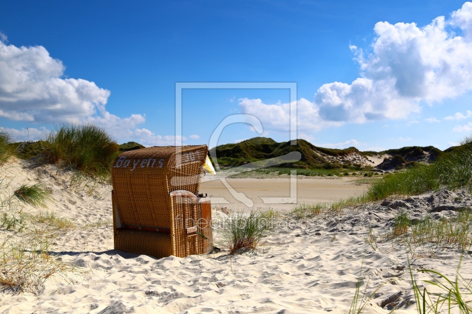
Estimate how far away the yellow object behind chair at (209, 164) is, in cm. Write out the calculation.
Opposite edges: (206, 156), (215, 175)
True span ≈ 33.0 cm
Span in the image = √((215 − 206)² + (175 − 156)²) = 21 px
Focal length ≈ 370 px
Distance from the camera = focal length × true span / span in the image = 370 × 33.0 / 21 = 581.4 cm
